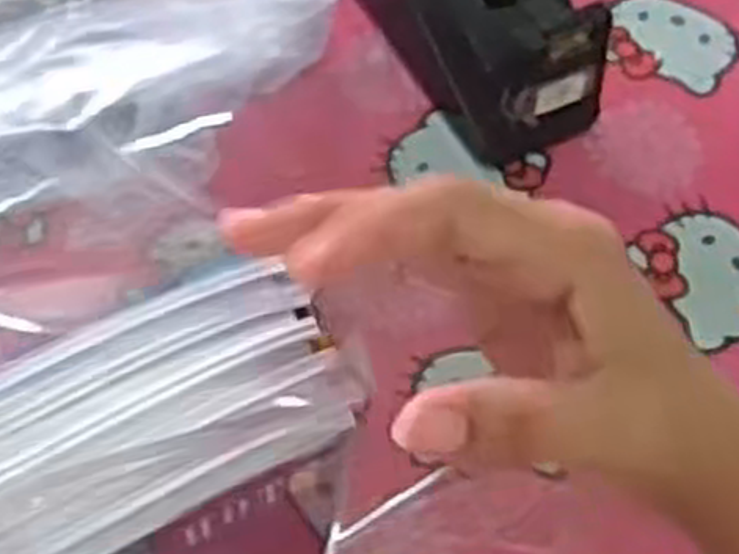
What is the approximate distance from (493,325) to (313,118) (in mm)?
395

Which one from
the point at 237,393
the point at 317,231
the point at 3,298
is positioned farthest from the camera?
the point at 3,298

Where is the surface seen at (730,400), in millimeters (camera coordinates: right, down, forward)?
(93, 32, 332)

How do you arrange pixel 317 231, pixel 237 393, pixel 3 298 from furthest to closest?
1. pixel 3 298
2. pixel 237 393
3. pixel 317 231

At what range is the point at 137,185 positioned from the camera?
659 mm

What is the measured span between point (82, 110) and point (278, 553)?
23.5 centimetres

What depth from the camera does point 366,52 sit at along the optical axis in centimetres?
73.6

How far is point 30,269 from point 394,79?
0.784ft

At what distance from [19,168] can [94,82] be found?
66 mm

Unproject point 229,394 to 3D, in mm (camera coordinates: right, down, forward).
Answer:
(-40, 33, 351)

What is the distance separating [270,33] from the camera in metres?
0.65

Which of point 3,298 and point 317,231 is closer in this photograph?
point 317,231

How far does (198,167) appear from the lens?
67.5 cm

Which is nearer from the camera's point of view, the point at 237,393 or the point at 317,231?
the point at 317,231

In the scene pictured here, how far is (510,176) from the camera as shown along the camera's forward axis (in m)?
0.70

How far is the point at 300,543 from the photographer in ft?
1.90

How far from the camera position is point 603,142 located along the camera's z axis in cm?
71.9

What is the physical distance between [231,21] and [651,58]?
0.879ft

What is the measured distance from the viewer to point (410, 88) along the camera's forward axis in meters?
0.73

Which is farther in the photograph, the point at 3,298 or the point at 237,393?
the point at 3,298

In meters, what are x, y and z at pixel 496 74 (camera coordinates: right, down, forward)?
(0.066, -0.107, 0.656)

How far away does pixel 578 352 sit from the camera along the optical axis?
31.1cm

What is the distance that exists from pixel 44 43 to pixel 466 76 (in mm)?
228
